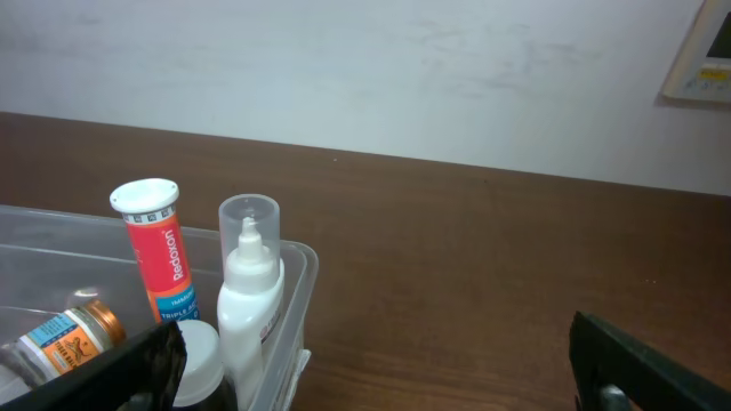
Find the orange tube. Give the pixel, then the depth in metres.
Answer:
(154, 254), 0.210 metres

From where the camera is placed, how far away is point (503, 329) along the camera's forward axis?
32.1 cm

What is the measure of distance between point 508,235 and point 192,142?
520 mm

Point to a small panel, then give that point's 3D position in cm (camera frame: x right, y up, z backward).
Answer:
(698, 57), at (44.5, 19.4, -48.6)

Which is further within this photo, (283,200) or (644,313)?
(283,200)

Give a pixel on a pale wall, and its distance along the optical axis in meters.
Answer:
(366, 69), 0.570 meters

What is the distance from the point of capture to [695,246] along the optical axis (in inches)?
17.83

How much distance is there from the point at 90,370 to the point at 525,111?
60.6 cm

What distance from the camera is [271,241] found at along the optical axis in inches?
7.83

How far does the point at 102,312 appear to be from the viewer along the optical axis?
259 millimetres

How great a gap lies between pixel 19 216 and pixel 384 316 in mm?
282

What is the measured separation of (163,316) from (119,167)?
0.40 metres

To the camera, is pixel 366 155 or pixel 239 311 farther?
pixel 366 155

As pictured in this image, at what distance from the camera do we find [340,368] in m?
0.28

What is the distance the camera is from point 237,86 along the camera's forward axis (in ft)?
2.00

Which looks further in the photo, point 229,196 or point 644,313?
point 229,196

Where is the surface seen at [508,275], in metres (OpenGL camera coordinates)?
(0.151, -0.074, -0.381)

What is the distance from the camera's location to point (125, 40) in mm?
598

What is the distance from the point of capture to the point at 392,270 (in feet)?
1.24

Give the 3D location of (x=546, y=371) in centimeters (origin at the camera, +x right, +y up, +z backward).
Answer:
(14.3, -13.0, -28.6)
